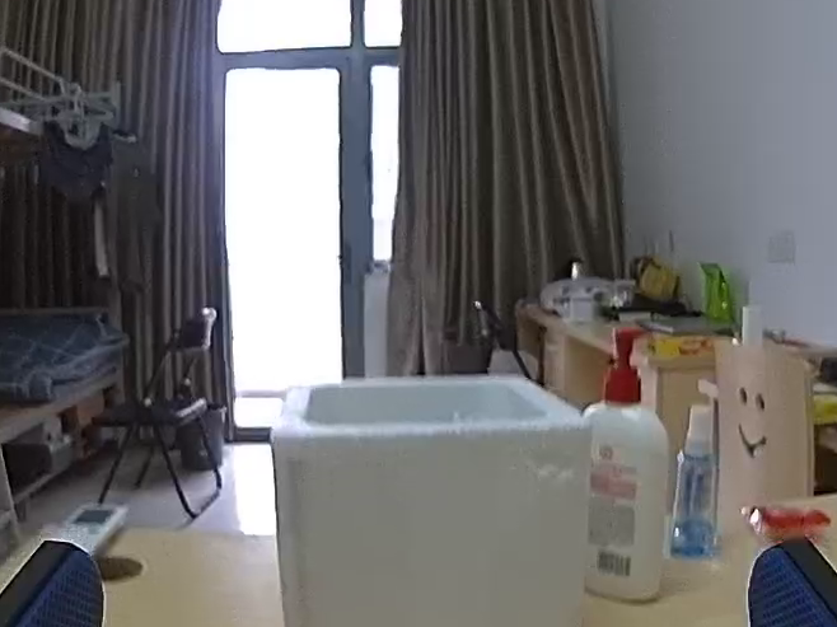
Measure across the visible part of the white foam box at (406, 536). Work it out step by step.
Physical size ≈ 17.0 cm
Endpoints: (277, 540), (585, 532)
Size in the image = √((585 − 277)² + (540 − 532)²) = 308 px
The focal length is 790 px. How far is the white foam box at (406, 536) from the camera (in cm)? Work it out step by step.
Distance from the camera = focal length × physical size ÷ size in the image = 790 × 17.0 ÷ 308 = 43.6 cm
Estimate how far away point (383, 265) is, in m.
4.00
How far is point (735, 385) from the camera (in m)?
1.29
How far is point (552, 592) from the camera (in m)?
0.42
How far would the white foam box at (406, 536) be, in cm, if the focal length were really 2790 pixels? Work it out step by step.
Distance from the camera = focal length × physical size ÷ size in the image = 2790 × 17.0 ÷ 308 = 154.0 cm
